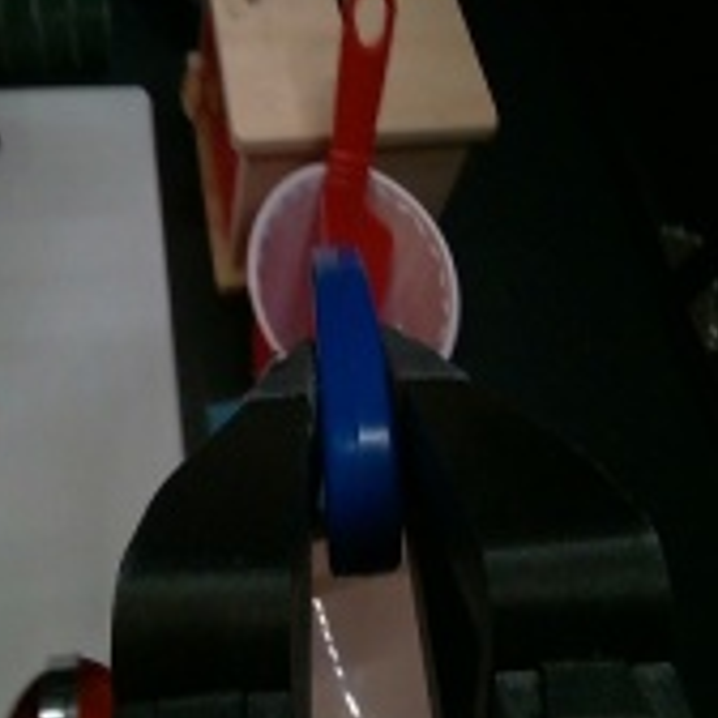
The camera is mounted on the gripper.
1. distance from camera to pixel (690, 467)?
about 44.9 cm
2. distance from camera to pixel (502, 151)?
about 52.4 cm
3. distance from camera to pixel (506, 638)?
about 7.5 cm
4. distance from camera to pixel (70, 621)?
about 32.1 cm
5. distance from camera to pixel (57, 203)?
about 40.6 cm
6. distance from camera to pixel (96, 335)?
about 38.0 cm
